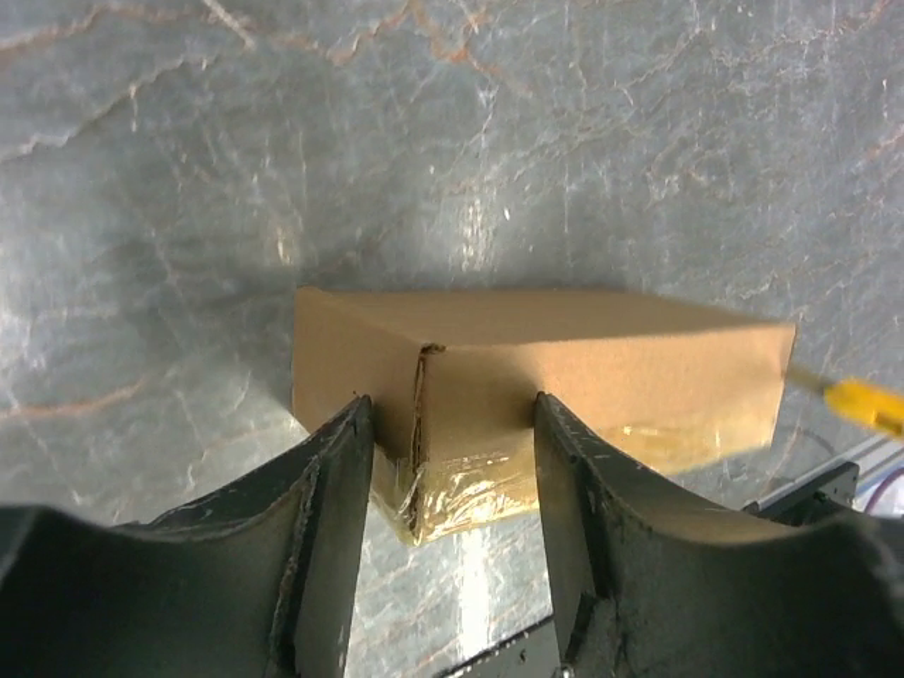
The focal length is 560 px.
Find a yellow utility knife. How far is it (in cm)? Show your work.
Position in the image: (858, 401)
Edges: (840, 416), (855, 379)
Apparent span = sqrt((855 - 840)^2 + (416 - 379)^2) = 40 px
Actual span ≈ 1.5 cm
Depth = focal length * actual span / apparent span = 560 * 1.5 / 40 = 21.0 cm
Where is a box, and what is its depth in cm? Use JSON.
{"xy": [673, 380], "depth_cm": 18.3}
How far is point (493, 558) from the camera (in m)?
0.289
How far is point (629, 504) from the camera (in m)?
0.077
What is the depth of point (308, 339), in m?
0.192
